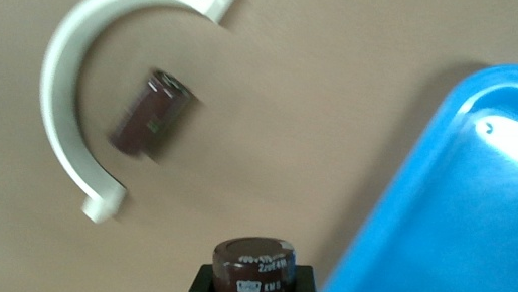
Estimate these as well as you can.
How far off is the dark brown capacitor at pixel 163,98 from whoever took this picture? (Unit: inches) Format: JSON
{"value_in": 10.5}
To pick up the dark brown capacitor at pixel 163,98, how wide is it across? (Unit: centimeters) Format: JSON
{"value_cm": 2.7}
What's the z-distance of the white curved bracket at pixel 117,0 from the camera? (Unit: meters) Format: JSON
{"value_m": 0.268}
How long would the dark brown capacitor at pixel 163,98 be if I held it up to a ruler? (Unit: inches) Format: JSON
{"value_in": 2.5}
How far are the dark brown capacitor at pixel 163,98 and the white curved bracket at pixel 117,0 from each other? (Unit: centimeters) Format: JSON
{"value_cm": 7.6}
